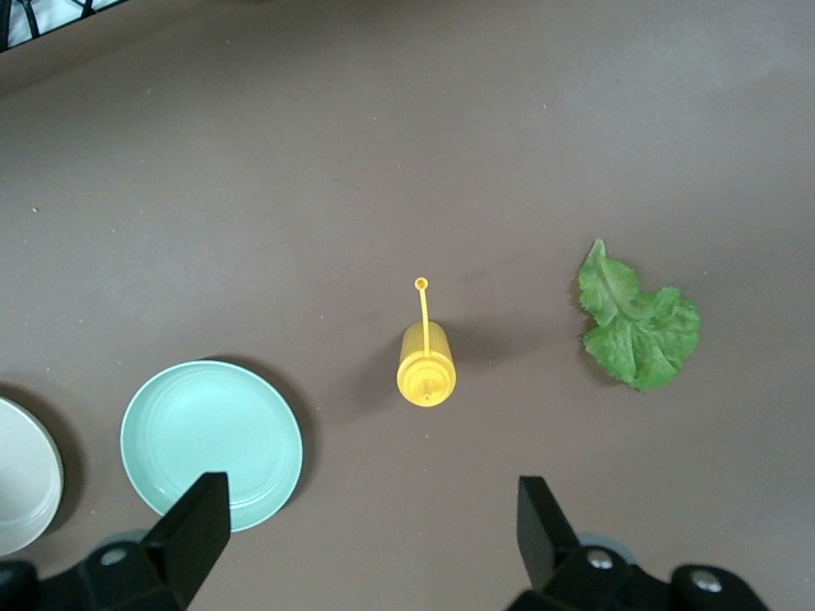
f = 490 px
Would a block dropped immediately to the image-left of the leaf crowd the space between the leaf and the yellow squeeze bottle at pixel (425, 376)?
a: yes
b: no
a
After a horizontal flip of the image, would the yellow squeeze bottle at pixel (425, 376) sit on the right side of the leaf?
a: yes
b: no
a
If this photo were rotated 90 degrees counterclockwise, would the mint-green plate at pixel (205, 414) end up nearer the top or bottom?
a: bottom
b: top
a
